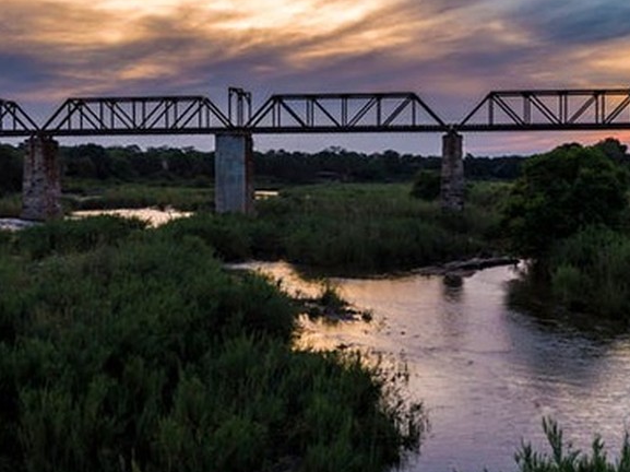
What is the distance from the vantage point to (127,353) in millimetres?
10715

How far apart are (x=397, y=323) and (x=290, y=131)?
116 ft

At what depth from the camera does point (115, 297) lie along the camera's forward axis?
13.2m

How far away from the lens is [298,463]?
869 centimetres

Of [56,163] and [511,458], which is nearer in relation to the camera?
[511,458]

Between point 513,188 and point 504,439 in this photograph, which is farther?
point 513,188

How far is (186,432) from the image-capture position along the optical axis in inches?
321

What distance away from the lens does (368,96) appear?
53.1 meters

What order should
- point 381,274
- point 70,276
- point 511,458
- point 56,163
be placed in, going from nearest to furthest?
1. point 511,458
2. point 70,276
3. point 381,274
4. point 56,163

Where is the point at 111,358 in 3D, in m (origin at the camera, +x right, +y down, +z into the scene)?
(-2.82, 1.70, 10.50)

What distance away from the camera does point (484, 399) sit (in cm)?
1205

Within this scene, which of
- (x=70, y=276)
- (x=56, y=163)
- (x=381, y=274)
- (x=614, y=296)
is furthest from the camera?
(x=56, y=163)

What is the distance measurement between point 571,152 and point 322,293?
13369mm

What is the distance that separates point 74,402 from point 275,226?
27672mm

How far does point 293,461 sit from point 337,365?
9.03 ft

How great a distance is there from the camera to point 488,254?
3451cm

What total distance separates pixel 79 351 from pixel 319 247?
73.9 feet

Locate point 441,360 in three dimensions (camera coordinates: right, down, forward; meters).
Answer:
(2.46, 2.40, 14.74)

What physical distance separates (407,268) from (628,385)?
17979 millimetres

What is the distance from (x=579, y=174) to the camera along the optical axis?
93.6 feet

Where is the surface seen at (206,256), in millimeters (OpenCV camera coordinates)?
(-2964, 547, 20611)

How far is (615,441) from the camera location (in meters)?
10.0
